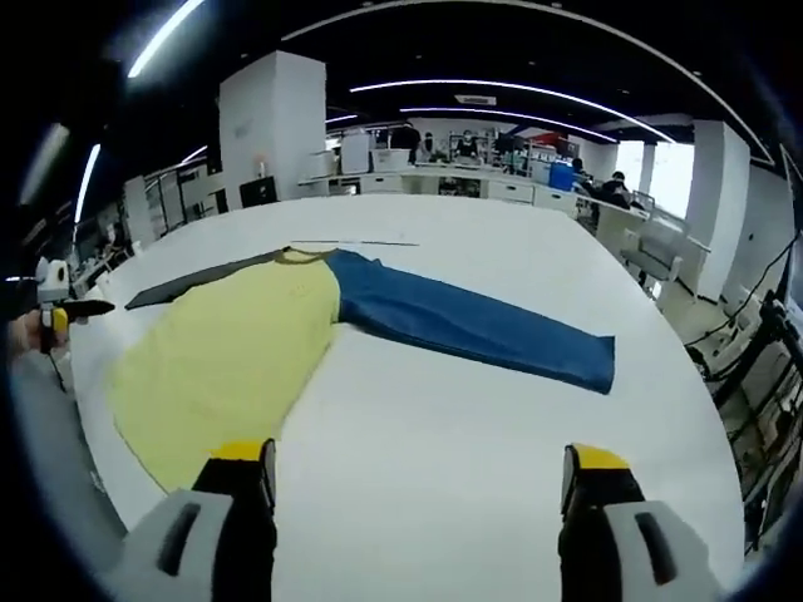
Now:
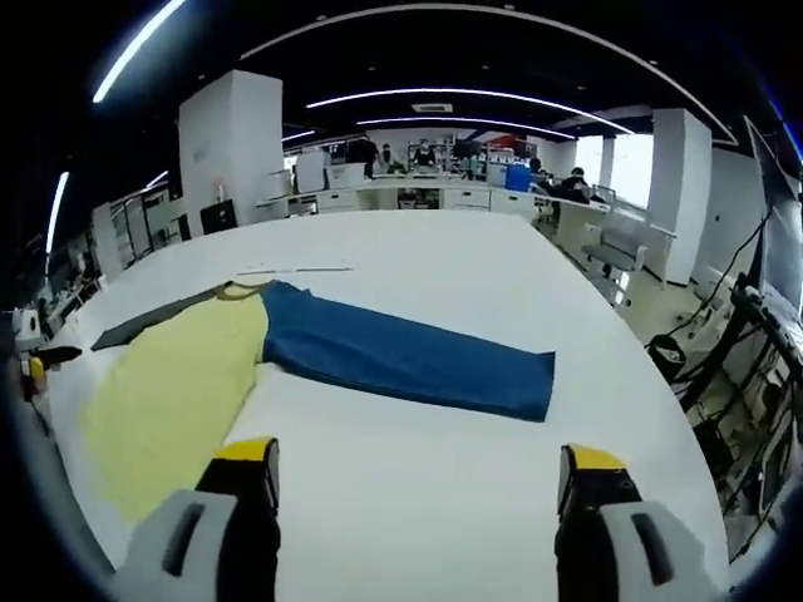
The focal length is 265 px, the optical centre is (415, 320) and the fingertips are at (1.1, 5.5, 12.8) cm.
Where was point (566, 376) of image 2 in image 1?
[623, 359]
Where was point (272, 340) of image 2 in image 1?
[351, 301]
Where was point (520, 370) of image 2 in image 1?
[585, 348]
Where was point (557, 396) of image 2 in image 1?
[618, 375]
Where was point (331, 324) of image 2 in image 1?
[407, 291]
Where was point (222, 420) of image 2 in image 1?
[296, 376]
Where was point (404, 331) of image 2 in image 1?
[478, 304]
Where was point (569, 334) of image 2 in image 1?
[622, 323]
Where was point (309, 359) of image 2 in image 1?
[390, 321]
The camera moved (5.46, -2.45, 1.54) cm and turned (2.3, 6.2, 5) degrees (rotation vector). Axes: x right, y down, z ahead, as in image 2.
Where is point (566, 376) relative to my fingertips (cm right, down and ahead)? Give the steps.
Same point in image 1: (623, 359)
Lens distortion: too large to triangulate
Depth ≈ 23.6 cm
Right of the camera ≈ 15.4 cm
Down from the camera ≈ 5.8 cm
From the fingertips = (right, down, depth) - fingertips = (15.4, 5.8, 23.6) - (1.1, 5.5, 12.8) = (14.3, 0.3, 10.8) cm
Would closing now pinch that exact spot? no
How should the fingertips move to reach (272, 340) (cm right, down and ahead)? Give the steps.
Same point in image 1: (351, 301)
Lens distortion: too large to triangulate
Depth ≈ 27.3 cm
Right of the camera ≈ -16.4 cm
Down from the camera ≈ 2.3 cm
From the fingertips = (right, down, depth) - fingertips = (-16.4, 2.3, 27.3) - (1.1, 5.5, 12.8) = (-17.5, -3.2, 14.5) cm
Would closing now pinch that exact spot? no
